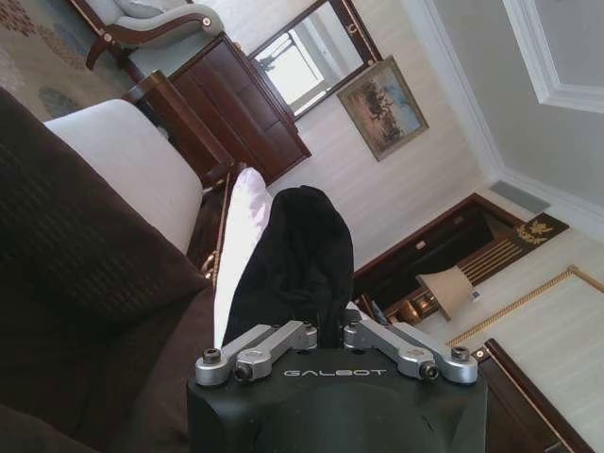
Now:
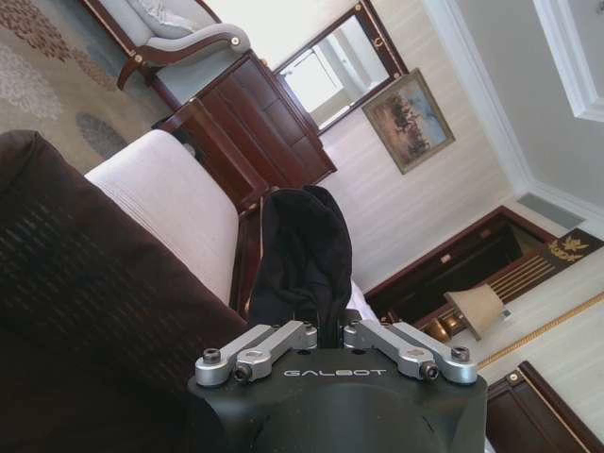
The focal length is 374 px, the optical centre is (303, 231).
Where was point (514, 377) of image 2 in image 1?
[481, 353]
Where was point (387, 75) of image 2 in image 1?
[361, 62]
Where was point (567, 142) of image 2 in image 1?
[534, 128]
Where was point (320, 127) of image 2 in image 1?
[296, 113]
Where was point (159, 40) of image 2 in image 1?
[129, 19]
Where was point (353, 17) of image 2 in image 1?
[328, 2]
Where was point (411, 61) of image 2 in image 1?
[385, 49]
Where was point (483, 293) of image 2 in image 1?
[453, 275]
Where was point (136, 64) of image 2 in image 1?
[105, 43]
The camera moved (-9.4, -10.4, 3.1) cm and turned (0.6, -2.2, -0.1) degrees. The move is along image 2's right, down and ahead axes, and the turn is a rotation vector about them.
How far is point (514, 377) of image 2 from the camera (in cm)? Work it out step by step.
In image 1: (481, 353)
Lens distortion: small
Corrected for the turn = (481, 353) rotated by (-0.6, 2.2, 0.1) degrees = (499, 360)
Shift in y = 360 - 377 = -17 px
Pixels from centre = 360 - 231 = 129 px
Depth = (focal length * move down - pixels from centre * move ahead) / shift = (374 * (-10.4) - 129 * 3.1) / (-17) = (-3889.6 - 399.9) / (-17) = -4289.5 / (-17) = 252.3 cm
